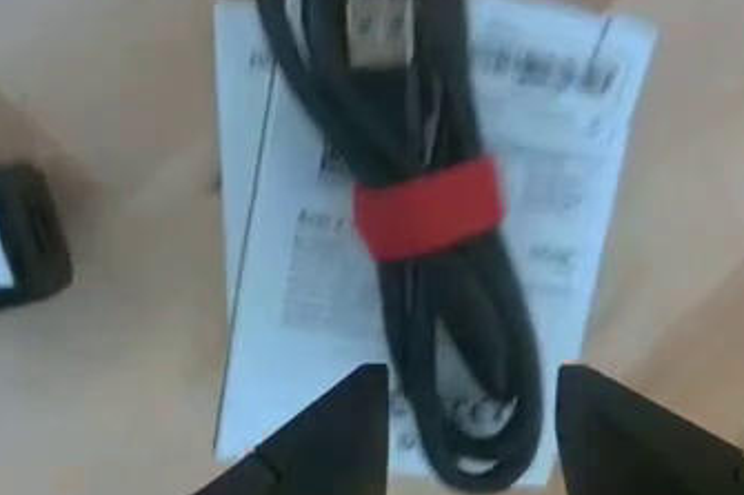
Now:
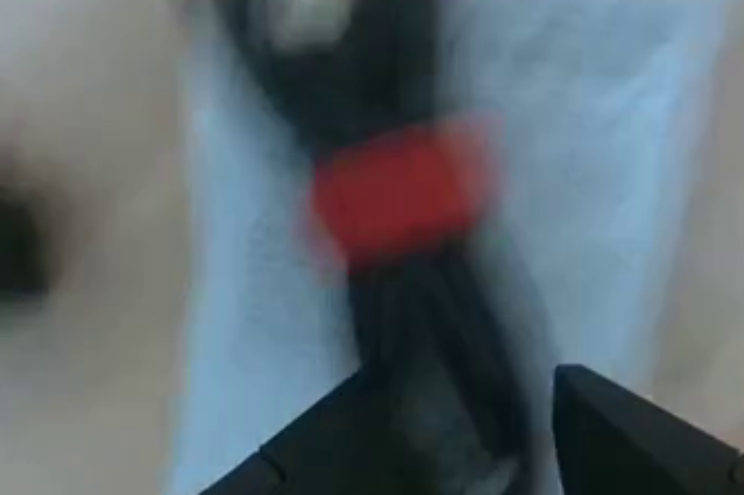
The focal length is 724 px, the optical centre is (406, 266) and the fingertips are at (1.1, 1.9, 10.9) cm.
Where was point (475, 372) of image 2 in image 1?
[492, 339]
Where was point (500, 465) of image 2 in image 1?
[502, 408]
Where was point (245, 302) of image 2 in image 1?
[285, 288]
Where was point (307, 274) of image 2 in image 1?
[343, 261]
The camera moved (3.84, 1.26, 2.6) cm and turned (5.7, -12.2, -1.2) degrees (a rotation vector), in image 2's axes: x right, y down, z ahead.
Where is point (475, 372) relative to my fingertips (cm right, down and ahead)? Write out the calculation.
In image 1: (492, 339)
Lens distortion: small
Corrected for the turn = (492, 339) rotated by (-5.7, 12.2, 1.2) degrees = (655, 422)
Shift in x = 655 - 475 = 180 px
Pixels from centre = 655 - 406 = 249 px
Depth = (focal length * move right - pixels from centre * move ahead) / shift = (724 * 3.84 - 249 * 2.6) / 180 = (2780.16 - 647.4) / 180 = 2132.76 / 180 = 11.8 cm
Right of the camera = (x - centre x) * depth / focal length = (475 - 406) * 11.8 / 724 = 1.1 cm
Down from the camera = (y - centre y) * depth / focal length = (372 - 266) * 11.8 / 724 = 1.7 cm
From the fingertips = (right, down, depth) - fingertips = (1.1, 1.7, 11.8) - (1.1, 1.9, 10.9) = (0.0, -0.2, 0.9) cm
Between the fingers? maybe
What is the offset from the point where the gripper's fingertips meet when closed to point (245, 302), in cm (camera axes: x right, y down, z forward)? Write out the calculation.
In image 1: (285, 288)
Lens distortion: small
Corrected for the turn = (285, 288) rotated by (-5.7, 12.2, 1.2) degrees = (439, 359)
Shift in x = 439 - 245 = 194 px
Pixels from centre = 439 - 406 = 33 px
Depth = (focal length * move right - pixels from centre * move ahead) / shift = (724 * 3.84 - 33 * 2.6) / 194 = (2780.16 - 85.8) / 194 = 2694.36 / 194 = 13.9 cm
Right of the camera = (x - centre x) * depth / focal length = (245 - 406) * 13.9 / 724 = -3.1 cm
Down from the camera = (y - centre y) * depth / focal length = (302 - 266) * 13.9 / 724 = 0.7 cm
From the fingertips = (right, down, depth) - fingertips = (-3.1, 0.7, 13.9) - (1.1, 1.9, 10.9) = (-4.2, -1.2, 3.0) cm
Between the fingers? no
